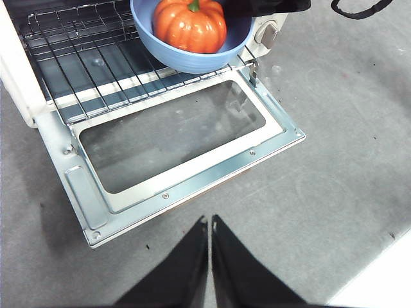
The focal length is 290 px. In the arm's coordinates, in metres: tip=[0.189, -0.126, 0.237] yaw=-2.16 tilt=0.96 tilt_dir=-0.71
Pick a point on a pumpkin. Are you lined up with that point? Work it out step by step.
Pumpkin: pixel (190, 25)
Spot straight below the gripper: (176, 299)
Error right in the picture ≈ -0.012 m, after correcting for the viewing angle (in raw pixels, the point is right of the landing spot)
Error up in the picture ≈ 0.232 m
Picture right, in the arm's axes = (cos(yaw), sin(yaw)) = (cos(-2.16), sin(-2.16)) = (-0.556, -0.831)
Picture up, in the arm's axes = (-sin(yaw), cos(yaw)) = (0.831, -0.556)
Move = error right * picture right + error up * picture up = -0.012 * (-0.556, -0.831) + 0.232 * (0.831, -0.556) = (0.199, -0.119) m
Target = tip + move = (0.189, -0.126) + (0.199, -0.119) = (0.388, -0.245) m
Length of the move = sqrt(0.199^2 + (-0.119)^2) = 0.232 m
Lined up (within 0.02 m)? 0.232 >= 0.02, so no
